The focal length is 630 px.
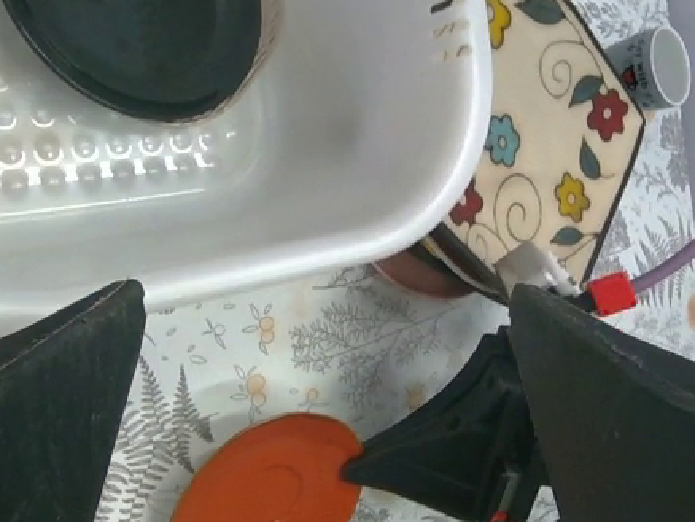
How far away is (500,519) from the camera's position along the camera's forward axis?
0.36 metres

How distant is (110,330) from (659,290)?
2.173 ft

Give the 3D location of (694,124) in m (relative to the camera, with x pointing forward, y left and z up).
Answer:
(0.741, -0.414, 0.163)

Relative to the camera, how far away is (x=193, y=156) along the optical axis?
1.155 ft

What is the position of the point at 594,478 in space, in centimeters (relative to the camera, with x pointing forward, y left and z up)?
(10.6, -4.1, -3.6)

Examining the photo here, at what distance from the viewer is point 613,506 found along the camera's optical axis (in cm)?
9.9

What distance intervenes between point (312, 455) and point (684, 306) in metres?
0.52

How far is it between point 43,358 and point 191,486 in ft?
0.86

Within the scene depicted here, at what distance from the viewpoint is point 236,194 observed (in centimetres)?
36.6

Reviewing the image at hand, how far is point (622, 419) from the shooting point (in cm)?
9.6

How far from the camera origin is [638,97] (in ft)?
1.71

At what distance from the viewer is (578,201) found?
45.5cm

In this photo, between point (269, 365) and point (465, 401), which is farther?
point (269, 365)

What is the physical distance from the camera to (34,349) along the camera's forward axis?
98 millimetres

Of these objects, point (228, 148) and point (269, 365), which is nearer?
point (228, 148)

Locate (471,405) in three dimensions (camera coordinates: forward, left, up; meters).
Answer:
(0.349, -0.068, -0.078)

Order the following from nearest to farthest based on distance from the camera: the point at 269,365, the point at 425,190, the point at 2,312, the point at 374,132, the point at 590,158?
the point at 2,312
the point at 425,190
the point at 374,132
the point at 269,365
the point at 590,158

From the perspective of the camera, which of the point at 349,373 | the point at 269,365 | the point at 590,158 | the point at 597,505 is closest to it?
the point at 597,505

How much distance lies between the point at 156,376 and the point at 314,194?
0.13 meters

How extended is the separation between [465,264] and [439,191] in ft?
0.43

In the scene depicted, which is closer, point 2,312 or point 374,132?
point 2,312

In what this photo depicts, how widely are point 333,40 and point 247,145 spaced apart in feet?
0.26

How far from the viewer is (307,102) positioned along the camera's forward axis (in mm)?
366
